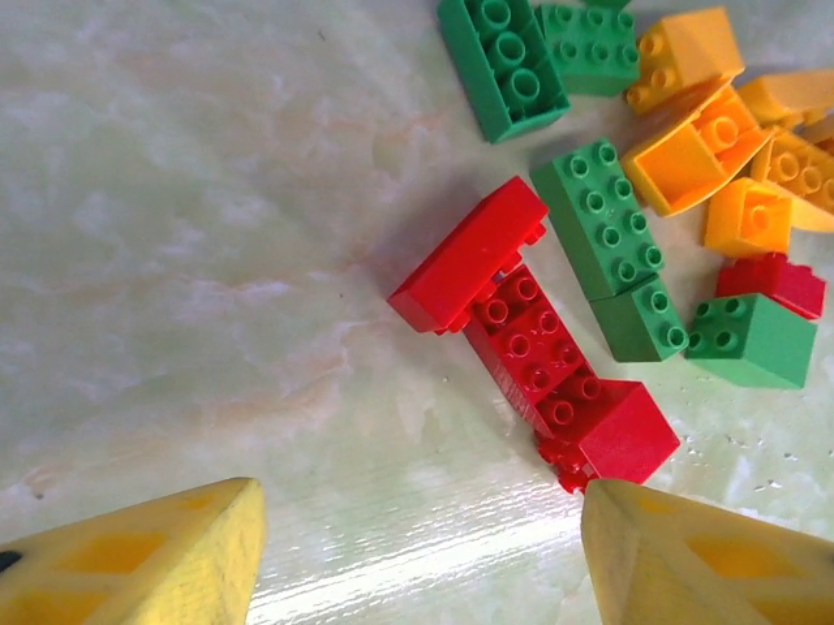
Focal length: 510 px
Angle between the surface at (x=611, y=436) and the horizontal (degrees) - 4 degrees
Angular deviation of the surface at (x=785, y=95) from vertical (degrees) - 89 degrees
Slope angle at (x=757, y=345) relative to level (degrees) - 1 degree
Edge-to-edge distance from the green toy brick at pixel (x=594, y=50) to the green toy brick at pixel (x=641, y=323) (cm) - 9.0 centimetres
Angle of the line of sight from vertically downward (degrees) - 18 degrees
